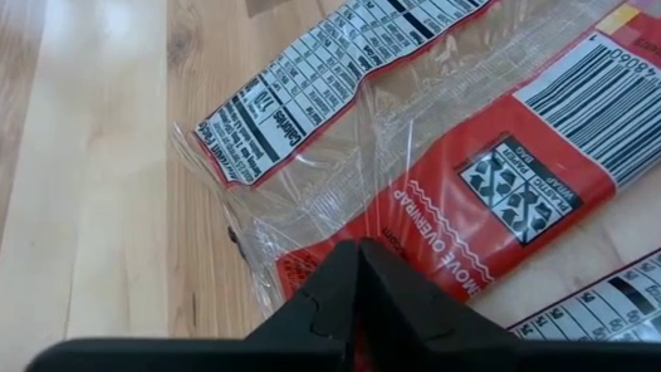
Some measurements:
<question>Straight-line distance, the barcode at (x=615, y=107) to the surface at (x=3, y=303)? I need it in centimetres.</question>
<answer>About 18.4 cm.</answer>
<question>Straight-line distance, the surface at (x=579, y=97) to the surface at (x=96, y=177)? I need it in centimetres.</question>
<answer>About 14.7 cm.</answer>
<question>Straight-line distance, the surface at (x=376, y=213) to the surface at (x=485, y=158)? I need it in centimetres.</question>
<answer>About 2.8 cm.</answer>
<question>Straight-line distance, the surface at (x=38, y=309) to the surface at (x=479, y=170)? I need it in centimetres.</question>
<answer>About 13.8 cm.</answer>
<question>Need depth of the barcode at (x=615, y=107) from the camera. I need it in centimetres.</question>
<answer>About 9.0 cm.</answer>
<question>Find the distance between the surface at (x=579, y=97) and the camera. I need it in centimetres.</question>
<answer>About 9.3 cm.</answer>
